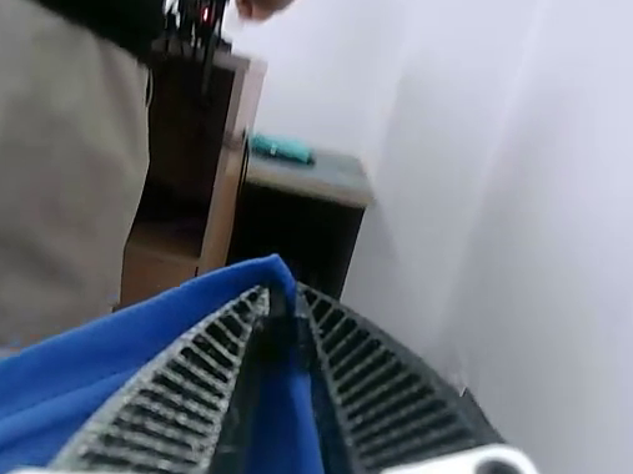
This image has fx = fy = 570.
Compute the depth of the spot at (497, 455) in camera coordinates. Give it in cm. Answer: Estimated at 8.0 centimeters.
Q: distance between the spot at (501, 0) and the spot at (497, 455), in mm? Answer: Looks like 1180 millimeters.
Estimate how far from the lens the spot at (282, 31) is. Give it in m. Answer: Depth: 1.294 meters.
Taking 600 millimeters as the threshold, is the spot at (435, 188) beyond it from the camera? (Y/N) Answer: Y
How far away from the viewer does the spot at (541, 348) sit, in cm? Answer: 93.0 centimeters or so.
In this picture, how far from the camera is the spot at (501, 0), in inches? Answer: It's roughly 43.2 inches from the lens.
